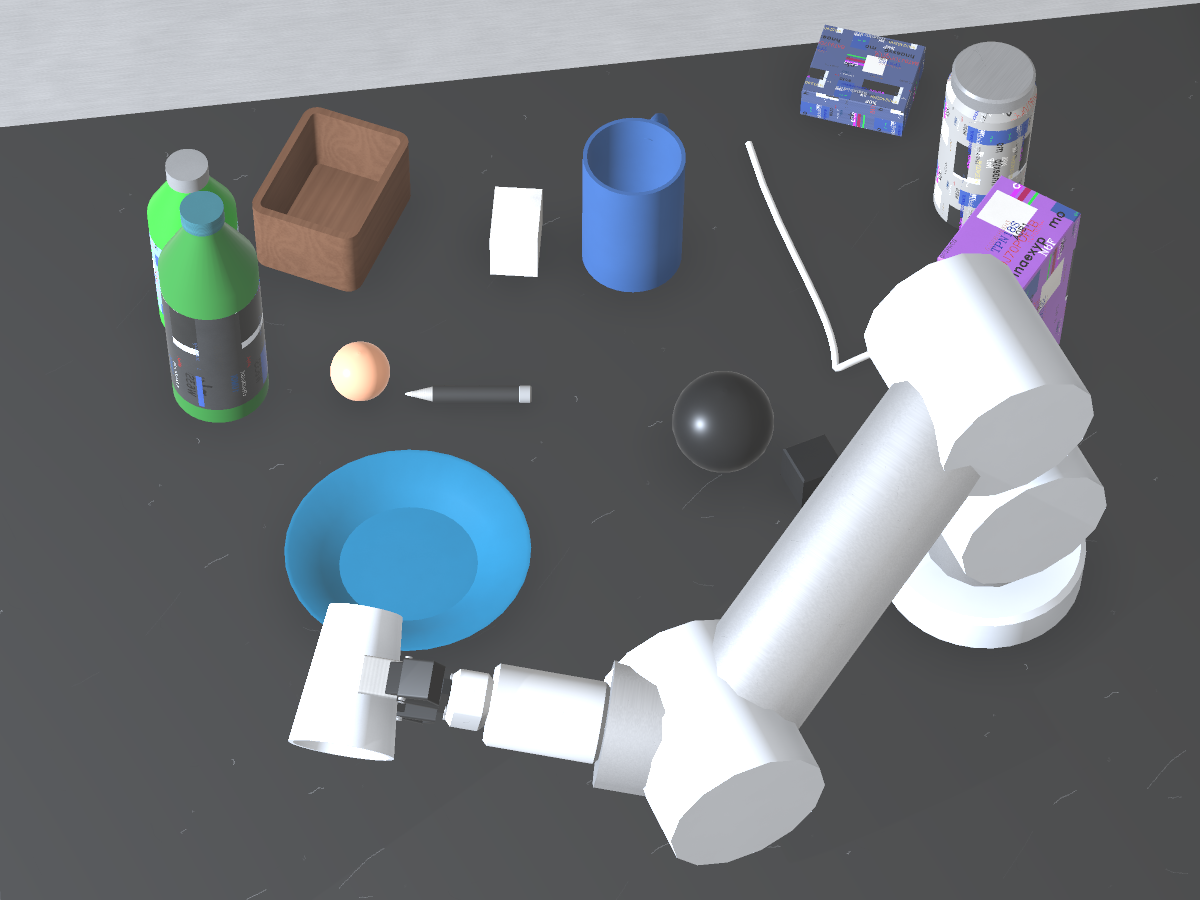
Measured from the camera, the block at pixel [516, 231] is 2.91 m away.
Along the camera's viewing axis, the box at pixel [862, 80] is 3.02 m out.
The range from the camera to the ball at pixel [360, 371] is 2.83 m.
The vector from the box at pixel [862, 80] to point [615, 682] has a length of 0.67 m.
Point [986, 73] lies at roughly 2.86 m from the camera.
